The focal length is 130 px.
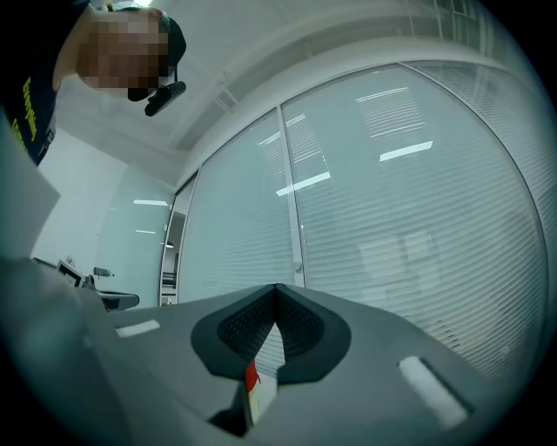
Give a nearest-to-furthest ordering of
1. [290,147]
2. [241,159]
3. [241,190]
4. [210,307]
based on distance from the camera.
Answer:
[210,307] → [290,147] → [241,190] → [241,159]

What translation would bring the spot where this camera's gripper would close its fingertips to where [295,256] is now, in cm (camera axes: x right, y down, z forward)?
(7.0, 7.7, 34.5)

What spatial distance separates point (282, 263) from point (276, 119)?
981 millimetres

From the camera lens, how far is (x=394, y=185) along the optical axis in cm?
34.6

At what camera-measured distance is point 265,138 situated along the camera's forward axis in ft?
2.705

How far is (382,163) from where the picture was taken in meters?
0.383

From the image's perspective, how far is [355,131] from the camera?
1.555 feet

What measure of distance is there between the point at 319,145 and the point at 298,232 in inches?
16.60

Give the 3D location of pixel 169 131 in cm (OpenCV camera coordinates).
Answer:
(-203.2, -166.3, 174.6)

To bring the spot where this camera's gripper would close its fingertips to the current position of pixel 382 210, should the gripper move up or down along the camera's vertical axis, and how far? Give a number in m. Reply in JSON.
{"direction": "up", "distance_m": 0.083}

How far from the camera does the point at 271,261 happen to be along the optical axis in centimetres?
52.0

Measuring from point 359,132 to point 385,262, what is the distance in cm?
53.6

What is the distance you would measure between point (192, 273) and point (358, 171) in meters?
1.145

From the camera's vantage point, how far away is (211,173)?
43.71 inches

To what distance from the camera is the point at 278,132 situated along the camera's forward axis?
0.765 metres

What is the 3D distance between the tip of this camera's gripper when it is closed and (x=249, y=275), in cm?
50.6

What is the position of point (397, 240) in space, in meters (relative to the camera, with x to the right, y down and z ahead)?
(0.355, 0.063, 0.306)

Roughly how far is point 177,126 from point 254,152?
2103 mm

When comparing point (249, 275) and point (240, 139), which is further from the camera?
point (240, 139)

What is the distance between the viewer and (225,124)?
144.6cm

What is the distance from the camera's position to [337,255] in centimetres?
39.4

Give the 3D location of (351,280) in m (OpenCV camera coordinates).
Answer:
(0.224, 0.184, 0.348)

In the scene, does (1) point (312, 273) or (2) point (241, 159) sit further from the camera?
(2) point (241, 159)

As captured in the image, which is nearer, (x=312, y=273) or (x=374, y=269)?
(x=374, y=269)

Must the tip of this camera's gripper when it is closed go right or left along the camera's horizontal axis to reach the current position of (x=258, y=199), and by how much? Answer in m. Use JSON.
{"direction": "left", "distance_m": 0.095}

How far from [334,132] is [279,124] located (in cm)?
43.6

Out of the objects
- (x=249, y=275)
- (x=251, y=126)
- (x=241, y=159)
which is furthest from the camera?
(x=251, y=126)
